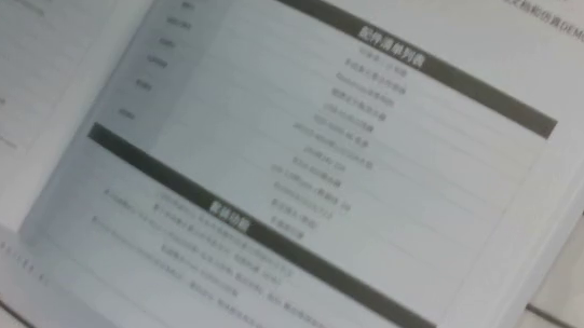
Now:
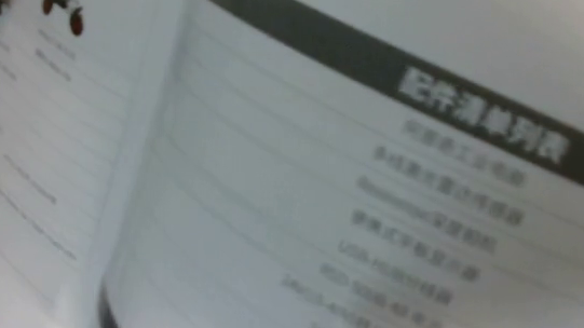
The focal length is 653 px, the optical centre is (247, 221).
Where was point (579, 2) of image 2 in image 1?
out of view
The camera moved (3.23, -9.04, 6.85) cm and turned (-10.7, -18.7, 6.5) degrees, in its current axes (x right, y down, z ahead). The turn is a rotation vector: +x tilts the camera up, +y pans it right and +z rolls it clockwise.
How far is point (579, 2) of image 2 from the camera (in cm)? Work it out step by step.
Same point in image 1: out of view, so can't triangulate
Depth by eye ≈ 12.2 cm
